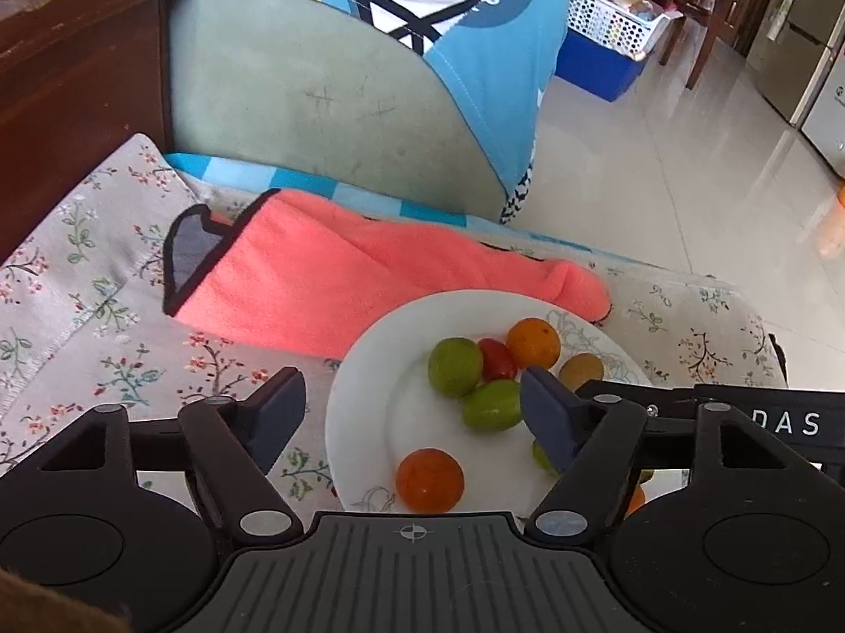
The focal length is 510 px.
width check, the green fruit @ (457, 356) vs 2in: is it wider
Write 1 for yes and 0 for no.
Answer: 0
